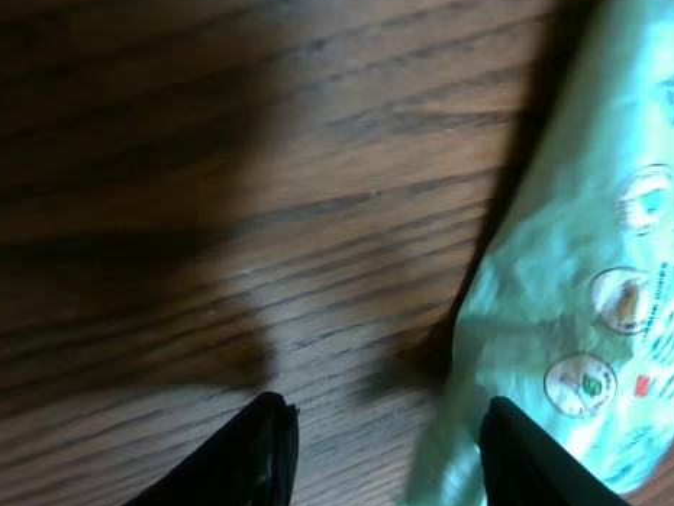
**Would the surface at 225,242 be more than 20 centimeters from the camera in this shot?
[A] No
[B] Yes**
[A]

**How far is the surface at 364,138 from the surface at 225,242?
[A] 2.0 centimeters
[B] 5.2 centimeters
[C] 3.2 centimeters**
[C]

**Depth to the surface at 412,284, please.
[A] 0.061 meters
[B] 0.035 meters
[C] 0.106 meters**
[C]

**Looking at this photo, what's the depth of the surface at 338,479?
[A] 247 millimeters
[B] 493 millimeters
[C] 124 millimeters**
[C]

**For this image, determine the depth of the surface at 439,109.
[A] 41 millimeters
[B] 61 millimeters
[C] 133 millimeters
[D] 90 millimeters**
[D]

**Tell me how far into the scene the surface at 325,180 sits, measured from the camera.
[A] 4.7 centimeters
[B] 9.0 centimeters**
[B]

